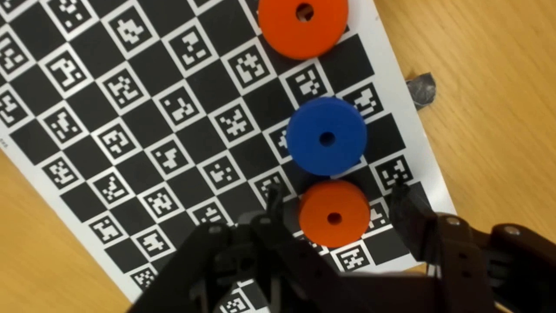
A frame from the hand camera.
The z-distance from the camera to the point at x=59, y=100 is 16.0 centimeters.
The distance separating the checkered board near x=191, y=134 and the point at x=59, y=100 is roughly 6.7 centimeters.
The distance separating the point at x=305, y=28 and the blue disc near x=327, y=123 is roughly 4.1 centimeters.
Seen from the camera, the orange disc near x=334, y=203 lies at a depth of 15.8 centimeters.
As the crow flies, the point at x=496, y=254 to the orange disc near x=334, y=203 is 6.8 centimeters.
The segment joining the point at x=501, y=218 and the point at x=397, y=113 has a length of 10.4 centimeters.
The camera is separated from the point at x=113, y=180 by 17.3 centimeters.
